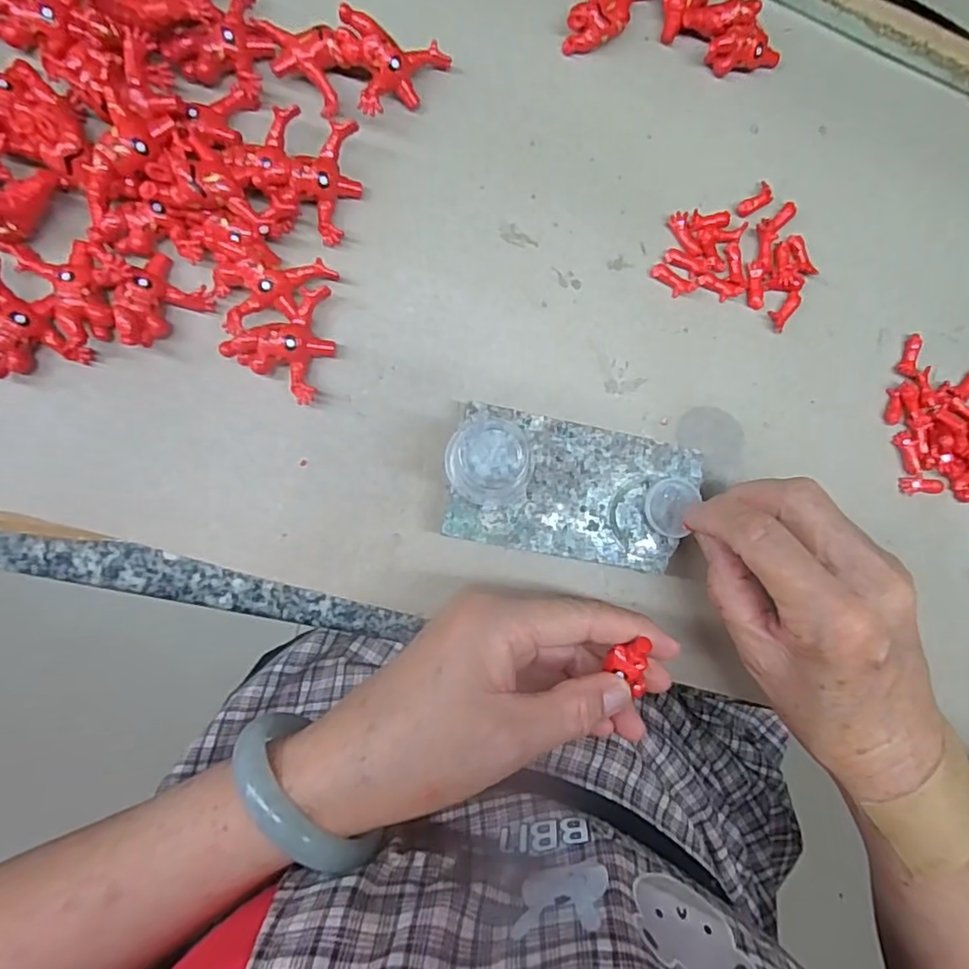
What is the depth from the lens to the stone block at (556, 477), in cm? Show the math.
Edges: (445, 449), (701, 497)
Real size across the line of sight ≈ 12.1 cm
Size in pixels = √((701 − 445)² + (497 − 449)²) = 260 px
Focal length ≈ 610 px
Distance from the camera = focal length × real size ÷ size in pixels = 610 × 12.1 ÷ 260 = 28.4 cm
